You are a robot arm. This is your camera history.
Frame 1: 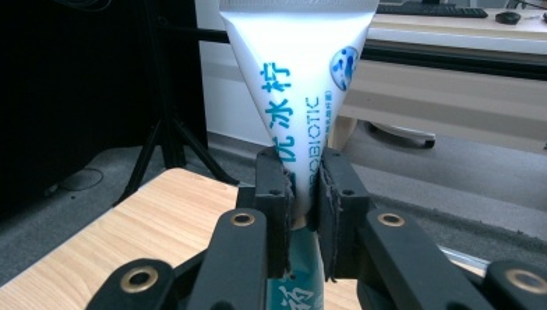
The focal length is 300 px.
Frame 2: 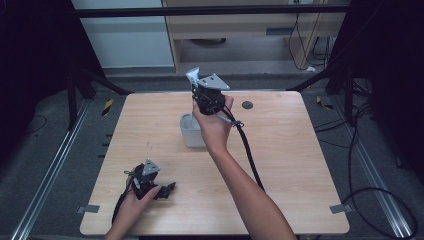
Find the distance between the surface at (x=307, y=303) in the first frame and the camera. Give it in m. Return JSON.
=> {"value_m": 0.11}
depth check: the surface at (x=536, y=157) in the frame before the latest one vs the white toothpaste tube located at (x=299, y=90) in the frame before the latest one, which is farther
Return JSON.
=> {"value": "surface at (x=536, y=157) in the frame before the latest one"}
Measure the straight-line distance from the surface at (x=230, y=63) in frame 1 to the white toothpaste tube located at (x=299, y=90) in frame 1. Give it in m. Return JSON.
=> {"value_m": 1.56}
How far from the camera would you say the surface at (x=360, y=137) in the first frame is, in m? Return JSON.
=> {"value_m": 1.93}
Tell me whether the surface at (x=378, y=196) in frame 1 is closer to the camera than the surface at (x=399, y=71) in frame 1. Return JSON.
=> {"value": false}
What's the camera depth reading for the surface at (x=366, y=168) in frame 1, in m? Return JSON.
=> {"value_m": 1.64}
